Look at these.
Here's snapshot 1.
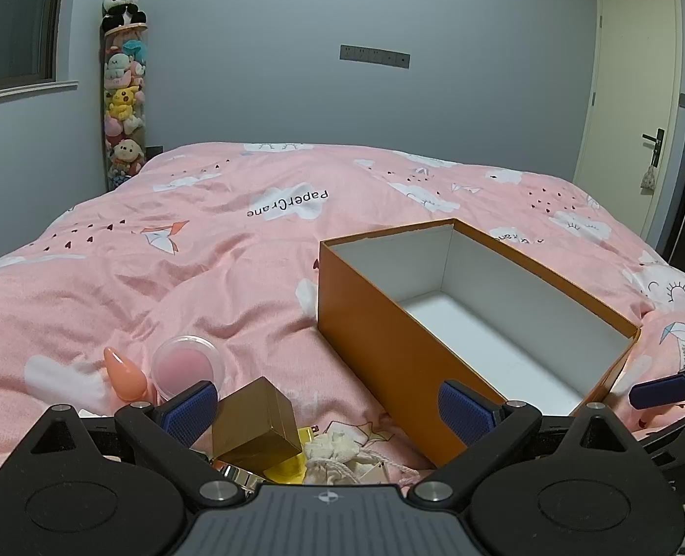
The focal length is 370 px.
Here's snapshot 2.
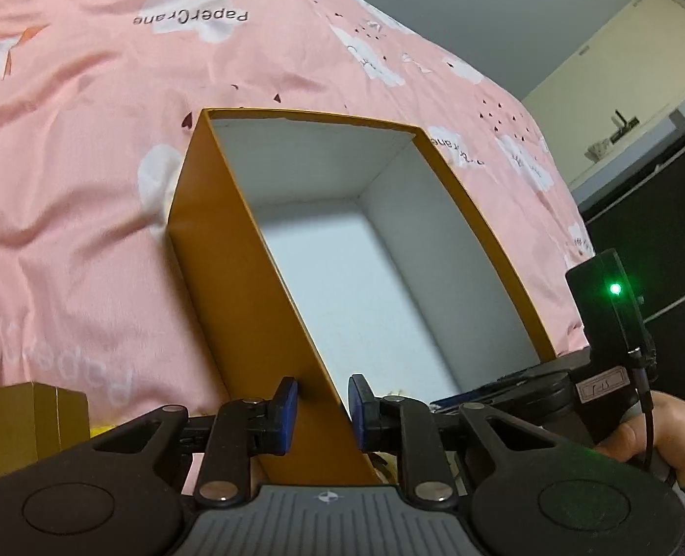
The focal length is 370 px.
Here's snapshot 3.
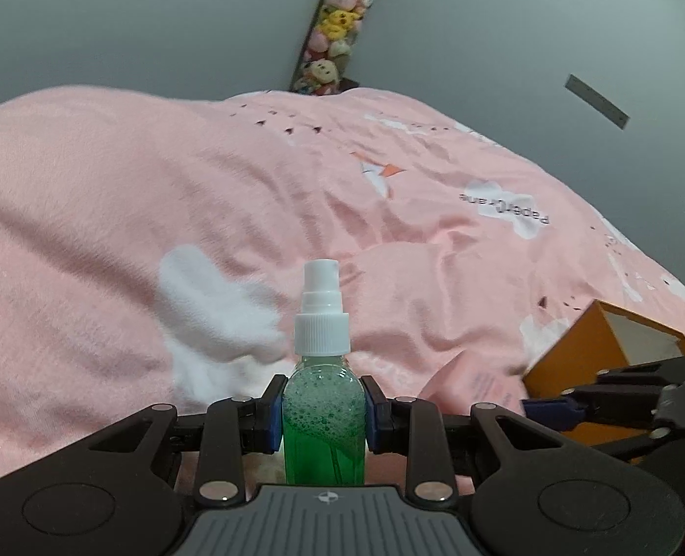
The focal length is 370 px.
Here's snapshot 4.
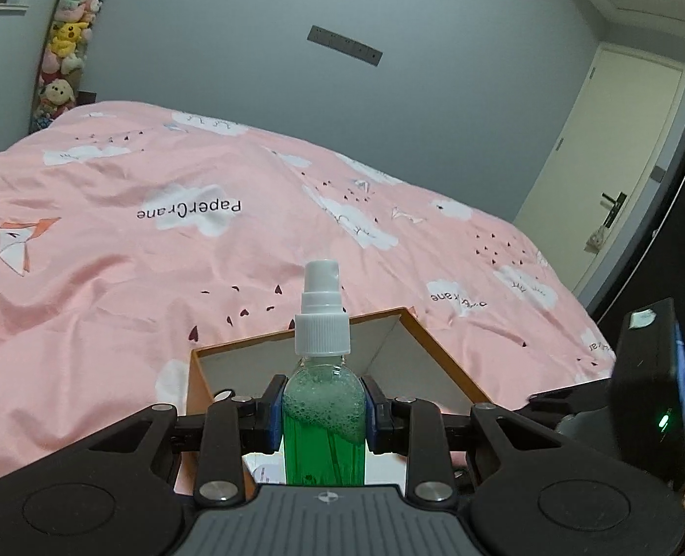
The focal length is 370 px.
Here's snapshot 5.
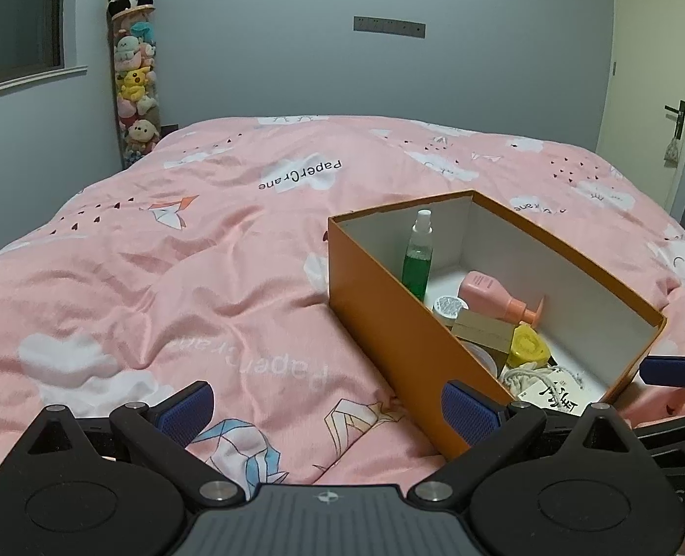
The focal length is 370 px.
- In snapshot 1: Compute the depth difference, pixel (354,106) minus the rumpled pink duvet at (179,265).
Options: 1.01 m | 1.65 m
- 1.65 m
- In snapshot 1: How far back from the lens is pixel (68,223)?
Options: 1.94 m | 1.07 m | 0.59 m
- 0.59 m
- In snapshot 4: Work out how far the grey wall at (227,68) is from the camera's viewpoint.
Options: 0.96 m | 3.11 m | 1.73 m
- 1.73 m
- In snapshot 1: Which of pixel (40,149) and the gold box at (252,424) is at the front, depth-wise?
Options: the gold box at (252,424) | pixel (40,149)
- the gold box at (252,424)
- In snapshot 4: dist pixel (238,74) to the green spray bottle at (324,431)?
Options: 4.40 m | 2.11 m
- 2.11 m
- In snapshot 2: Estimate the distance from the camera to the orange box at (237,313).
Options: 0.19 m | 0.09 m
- 0.19 m
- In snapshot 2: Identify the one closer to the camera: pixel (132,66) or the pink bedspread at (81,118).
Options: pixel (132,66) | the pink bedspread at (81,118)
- the pink bedspread at (81,118)
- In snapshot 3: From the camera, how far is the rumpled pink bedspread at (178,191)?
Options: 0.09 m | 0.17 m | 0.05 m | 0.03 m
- 0.17 m
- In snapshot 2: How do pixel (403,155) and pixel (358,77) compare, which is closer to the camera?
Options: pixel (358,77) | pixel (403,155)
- pixel (403,155)
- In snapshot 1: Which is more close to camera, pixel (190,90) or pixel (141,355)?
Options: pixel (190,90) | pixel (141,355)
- pixel (141,355)
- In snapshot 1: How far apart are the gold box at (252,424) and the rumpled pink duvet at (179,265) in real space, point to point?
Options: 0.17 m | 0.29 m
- 0.29 m
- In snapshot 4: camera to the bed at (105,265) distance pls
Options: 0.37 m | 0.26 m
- 0.37 m
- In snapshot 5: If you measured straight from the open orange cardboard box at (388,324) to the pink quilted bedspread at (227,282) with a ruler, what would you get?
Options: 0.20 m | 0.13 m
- 0.20 m
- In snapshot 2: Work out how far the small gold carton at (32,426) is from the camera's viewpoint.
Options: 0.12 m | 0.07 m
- 0.12 m
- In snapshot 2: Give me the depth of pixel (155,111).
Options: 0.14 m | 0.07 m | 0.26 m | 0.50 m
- 0.26 m
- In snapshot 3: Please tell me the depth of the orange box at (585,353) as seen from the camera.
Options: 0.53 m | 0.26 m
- 0.26 m
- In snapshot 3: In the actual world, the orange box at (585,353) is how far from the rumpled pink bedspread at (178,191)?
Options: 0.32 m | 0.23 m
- 0.32 m
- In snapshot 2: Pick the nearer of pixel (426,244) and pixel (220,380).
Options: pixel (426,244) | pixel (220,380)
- pixel (220,380)
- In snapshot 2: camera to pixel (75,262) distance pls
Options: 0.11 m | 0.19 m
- 0.19 m
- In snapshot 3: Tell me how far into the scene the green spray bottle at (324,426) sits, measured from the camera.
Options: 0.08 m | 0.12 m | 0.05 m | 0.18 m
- 0.12 m
